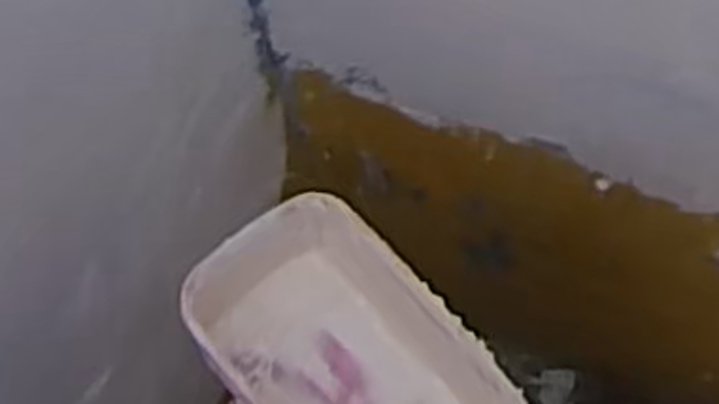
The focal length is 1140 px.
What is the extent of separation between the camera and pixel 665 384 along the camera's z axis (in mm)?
1415

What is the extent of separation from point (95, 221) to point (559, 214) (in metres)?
0.605

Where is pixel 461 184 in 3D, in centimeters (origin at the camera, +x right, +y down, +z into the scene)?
(10.3, -1.8, 114.5)

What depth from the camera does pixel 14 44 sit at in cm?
59.8

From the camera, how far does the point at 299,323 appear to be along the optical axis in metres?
0.664

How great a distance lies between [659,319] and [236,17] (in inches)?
26.00

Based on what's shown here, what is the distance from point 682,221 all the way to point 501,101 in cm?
33.6

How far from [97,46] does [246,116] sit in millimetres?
301

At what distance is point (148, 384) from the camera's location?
95.5 centimetres

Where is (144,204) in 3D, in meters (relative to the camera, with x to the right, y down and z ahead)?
(-0.155, 0.002, 0.830)

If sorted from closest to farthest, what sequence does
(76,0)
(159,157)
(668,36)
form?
(76,0)
(668,36)
(159,157)

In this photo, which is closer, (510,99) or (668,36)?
(668,36)

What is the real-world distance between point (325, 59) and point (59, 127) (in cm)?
35.6

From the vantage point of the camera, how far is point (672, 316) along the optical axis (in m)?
1.270

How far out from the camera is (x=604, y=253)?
1.240 meters

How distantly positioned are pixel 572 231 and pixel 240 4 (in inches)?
20.08

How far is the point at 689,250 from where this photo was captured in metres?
1.187

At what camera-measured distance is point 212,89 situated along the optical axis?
0.885 meters

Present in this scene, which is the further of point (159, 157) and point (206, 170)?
point (206, 170)

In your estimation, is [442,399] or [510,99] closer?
[442,399]

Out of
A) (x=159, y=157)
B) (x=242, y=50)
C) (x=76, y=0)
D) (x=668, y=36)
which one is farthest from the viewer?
(x=242, y=50)

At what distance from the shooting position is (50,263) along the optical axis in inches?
28.04

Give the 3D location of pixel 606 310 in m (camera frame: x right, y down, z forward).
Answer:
(0.289, 0.127, 1.320)
